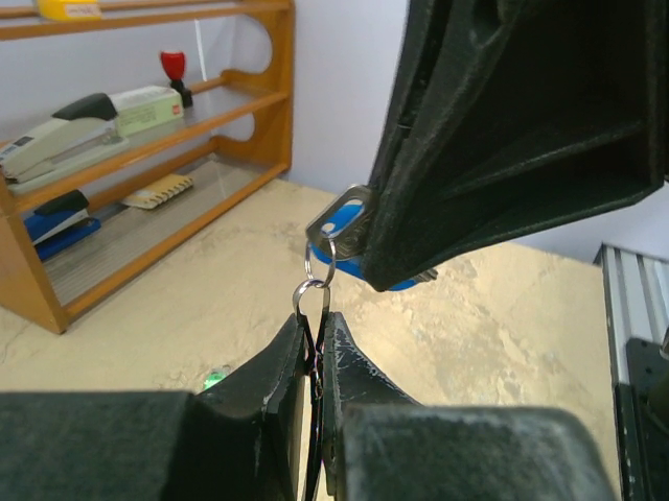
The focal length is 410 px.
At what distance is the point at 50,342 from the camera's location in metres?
0.433

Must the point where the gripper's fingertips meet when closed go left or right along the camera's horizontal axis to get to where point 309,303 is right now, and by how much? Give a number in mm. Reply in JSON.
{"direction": "left", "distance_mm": 29}

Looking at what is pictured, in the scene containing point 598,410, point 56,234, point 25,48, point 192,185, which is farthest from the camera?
point 192,185

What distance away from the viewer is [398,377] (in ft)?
1.379

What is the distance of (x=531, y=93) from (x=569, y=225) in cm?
61.7

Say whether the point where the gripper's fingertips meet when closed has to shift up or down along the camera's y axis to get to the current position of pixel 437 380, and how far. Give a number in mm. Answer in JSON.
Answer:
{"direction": "down", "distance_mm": 106}

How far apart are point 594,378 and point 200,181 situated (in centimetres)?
66.2

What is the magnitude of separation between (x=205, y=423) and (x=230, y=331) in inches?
17.53

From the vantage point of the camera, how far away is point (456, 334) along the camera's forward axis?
0.471 meters

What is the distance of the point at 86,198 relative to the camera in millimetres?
583

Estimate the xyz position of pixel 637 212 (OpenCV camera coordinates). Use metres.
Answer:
(0.424, -0.059, 0.573)

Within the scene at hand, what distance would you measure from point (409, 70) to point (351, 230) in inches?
1.71

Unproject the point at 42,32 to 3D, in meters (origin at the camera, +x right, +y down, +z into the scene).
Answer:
(-0.245, -0.182, 0.331)

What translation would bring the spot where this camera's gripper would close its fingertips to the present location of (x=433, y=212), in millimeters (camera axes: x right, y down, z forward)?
(33, -36, -40)

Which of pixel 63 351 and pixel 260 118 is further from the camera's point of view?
pixel 260 118

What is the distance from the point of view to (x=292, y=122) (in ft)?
2.441

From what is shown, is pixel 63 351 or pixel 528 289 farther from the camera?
pixel 528 289

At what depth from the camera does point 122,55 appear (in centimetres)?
61.1

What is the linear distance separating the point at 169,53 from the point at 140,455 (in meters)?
0.653

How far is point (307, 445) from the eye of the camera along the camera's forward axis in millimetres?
107

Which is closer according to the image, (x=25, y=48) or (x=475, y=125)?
(x=475, y=125)

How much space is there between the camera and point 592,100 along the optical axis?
0.301ft

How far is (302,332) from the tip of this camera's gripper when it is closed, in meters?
0.028

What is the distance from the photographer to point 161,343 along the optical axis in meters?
0.440

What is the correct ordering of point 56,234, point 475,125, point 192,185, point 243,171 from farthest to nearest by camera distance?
point 243,171 → point 192,185 → point 56,234 → point 475,125

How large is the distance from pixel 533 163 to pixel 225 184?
27.32 inches

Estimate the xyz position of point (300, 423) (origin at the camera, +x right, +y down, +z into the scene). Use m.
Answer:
(-0.009, 0.037, 0.089)
